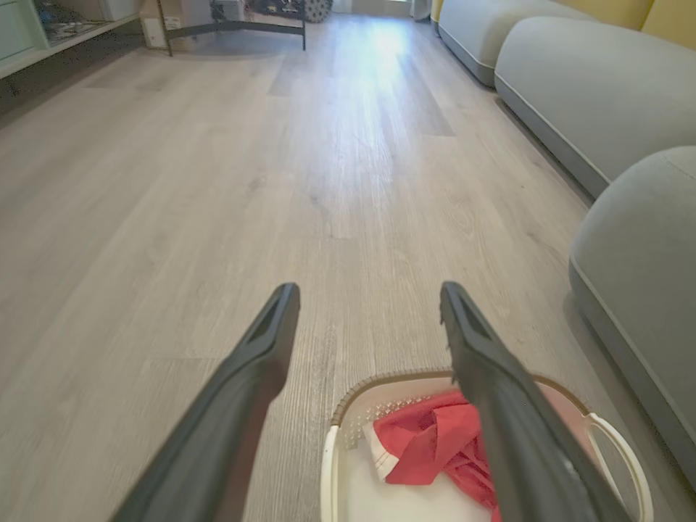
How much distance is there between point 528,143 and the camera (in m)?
1.241

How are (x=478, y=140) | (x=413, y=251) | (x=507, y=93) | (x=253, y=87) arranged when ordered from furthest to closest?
(x=253, y=87), (x=507, y=93), (x=478, y=140), (x=413, y=251)

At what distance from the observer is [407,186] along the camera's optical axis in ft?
3.280

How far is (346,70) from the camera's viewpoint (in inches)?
71.16

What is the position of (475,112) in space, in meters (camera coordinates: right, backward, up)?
(0.547, -1.453, 0.644)

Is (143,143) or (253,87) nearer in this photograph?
(143,143)

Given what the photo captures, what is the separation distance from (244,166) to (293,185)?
180 mm

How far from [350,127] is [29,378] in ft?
3.602

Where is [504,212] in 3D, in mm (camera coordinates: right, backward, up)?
(423, -919, 131)

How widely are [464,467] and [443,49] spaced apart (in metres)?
2.516

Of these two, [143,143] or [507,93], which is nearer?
[143,143]

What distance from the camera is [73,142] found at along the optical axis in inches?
44.67

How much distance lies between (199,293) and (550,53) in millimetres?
1294

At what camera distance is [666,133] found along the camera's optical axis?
2.195ft

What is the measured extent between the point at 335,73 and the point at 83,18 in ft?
3.722

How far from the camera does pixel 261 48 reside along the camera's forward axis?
79.82 inches

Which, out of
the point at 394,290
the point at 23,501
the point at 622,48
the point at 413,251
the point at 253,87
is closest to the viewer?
the point at 23,501

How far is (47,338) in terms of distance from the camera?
0.627m

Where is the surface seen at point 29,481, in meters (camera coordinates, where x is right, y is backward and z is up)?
(-0.408, -0.470, -0.284)

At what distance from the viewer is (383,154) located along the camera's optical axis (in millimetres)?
1144

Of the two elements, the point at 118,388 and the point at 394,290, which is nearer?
the point at 118,388

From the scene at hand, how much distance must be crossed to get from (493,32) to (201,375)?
70.48 inches

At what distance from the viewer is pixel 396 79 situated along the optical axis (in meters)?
1.736
